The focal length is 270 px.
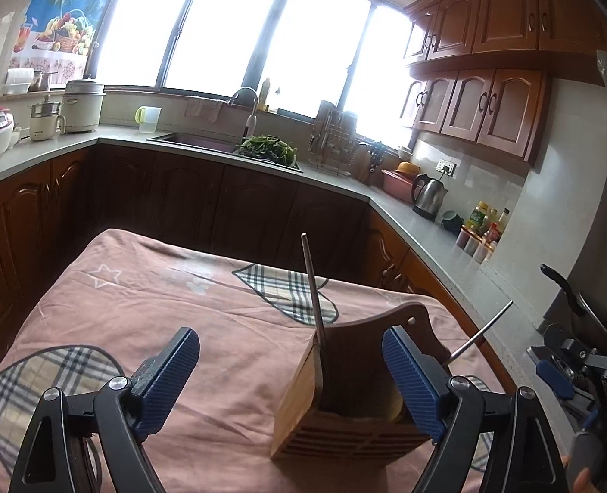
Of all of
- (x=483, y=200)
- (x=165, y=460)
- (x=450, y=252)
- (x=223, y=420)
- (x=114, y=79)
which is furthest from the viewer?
(x=114, y=79)

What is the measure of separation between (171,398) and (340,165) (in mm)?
1616

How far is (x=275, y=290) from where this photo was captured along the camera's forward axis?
1.501 ft

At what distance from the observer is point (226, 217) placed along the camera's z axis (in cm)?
124.5

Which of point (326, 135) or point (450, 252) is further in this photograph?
point (326, 135)

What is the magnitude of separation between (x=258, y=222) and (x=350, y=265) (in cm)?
49.8

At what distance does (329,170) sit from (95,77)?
1.997m

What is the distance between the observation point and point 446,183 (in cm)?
146.5

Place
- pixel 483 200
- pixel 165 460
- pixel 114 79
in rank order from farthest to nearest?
pixel 114 79, pixel 483 200, pixel 165 460

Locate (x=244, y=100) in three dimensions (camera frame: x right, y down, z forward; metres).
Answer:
(-0.358, -0.919, 1.458)

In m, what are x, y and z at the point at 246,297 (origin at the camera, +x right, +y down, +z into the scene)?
(-0.092, 0.082, 0.416)

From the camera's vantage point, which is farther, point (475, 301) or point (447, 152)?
point (447, 152)

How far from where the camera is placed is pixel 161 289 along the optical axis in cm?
35.8

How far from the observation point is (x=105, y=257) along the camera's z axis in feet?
1.175

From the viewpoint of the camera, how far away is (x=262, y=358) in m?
0.315

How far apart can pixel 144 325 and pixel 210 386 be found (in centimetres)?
12.3

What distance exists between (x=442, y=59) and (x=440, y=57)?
0.072 feet

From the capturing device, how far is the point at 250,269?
48.9cm

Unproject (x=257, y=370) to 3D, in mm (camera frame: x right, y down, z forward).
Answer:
(-54, 151, 295)

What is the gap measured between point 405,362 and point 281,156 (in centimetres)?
135.4

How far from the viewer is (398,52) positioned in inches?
58.80

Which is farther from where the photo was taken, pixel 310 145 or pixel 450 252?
pixel 310 145

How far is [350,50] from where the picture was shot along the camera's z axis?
155.1cm
